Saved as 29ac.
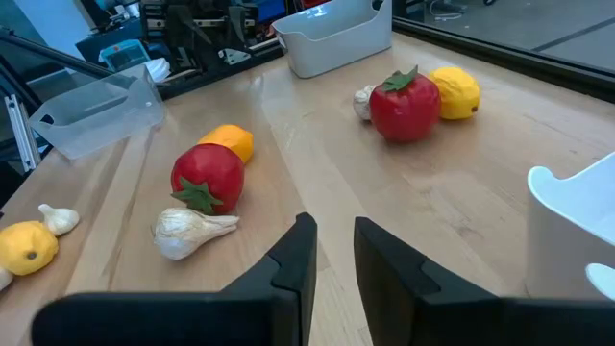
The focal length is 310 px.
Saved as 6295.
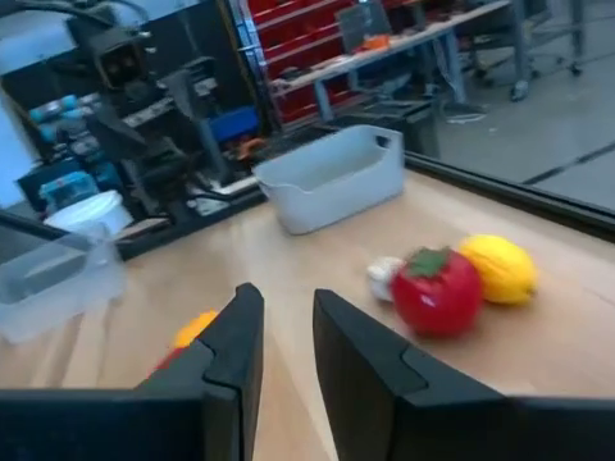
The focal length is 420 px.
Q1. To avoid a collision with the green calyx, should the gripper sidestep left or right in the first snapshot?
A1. right

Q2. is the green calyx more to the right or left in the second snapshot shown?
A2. right

